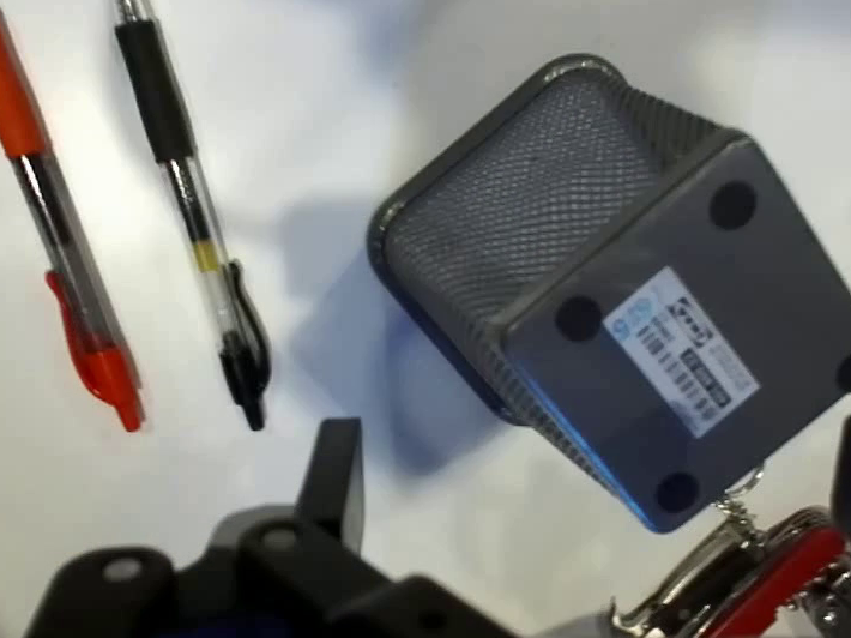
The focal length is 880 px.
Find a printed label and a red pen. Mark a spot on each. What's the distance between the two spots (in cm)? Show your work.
Printed label: at (659, 324), depth ≈ 18.6 cm
Red pen: at (100, 360), depth ≈ 26.5 cm
Offset in the image plane ≈ 14.9 cm
Depth offset = 26.5 - 18.6 = 7.9 cm
Distance = sqrt(offset in the image plane^2 + depth offset^2) = sqrt(14.9^2 + 7.9^2) = 16.9 cm
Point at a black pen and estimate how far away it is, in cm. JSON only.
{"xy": [164, 114], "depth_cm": 24.9}
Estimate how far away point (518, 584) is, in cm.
33.3
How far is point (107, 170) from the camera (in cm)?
25.8
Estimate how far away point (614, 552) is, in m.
0.336
